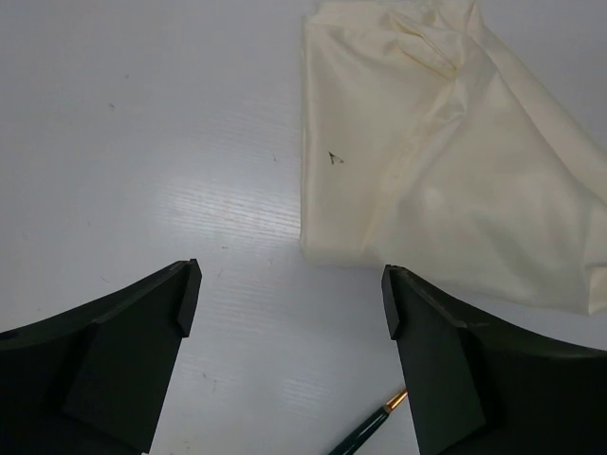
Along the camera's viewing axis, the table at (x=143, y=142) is 35.7 cm out.
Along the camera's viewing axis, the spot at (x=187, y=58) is 35.2 cm out.
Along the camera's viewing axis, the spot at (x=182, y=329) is 14.1 cm out.
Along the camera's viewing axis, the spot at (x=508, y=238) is 29.7 cm out.
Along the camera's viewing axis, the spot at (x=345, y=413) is 34.4 cm out.
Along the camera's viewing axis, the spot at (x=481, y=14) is 32.5 cm out.
